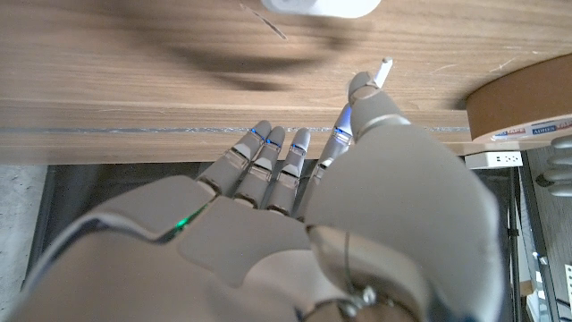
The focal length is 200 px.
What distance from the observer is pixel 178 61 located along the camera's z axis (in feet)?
0.51

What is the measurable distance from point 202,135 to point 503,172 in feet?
3.58

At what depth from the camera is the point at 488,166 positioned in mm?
620

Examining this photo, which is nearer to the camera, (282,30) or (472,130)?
(282,30)

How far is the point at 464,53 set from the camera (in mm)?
166

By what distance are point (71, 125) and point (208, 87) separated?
22.1 cm

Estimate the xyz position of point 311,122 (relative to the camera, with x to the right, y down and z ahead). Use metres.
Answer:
(0.033, -0.063, 0.299)

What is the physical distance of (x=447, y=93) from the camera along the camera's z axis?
23.4cm

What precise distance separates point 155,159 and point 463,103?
1.958 ft

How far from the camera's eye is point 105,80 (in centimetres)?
17.5

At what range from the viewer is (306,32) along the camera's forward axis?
0.14 m

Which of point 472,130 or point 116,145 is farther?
point 116,145

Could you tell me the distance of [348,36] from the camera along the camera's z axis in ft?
0.46

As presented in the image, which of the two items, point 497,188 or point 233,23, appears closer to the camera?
point 233,23

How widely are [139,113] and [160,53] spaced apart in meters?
0.12

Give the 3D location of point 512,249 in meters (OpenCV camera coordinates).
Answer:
(0.886, 0.297, 0.789)

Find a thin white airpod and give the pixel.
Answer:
(385, 66)

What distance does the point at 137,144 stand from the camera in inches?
14.16
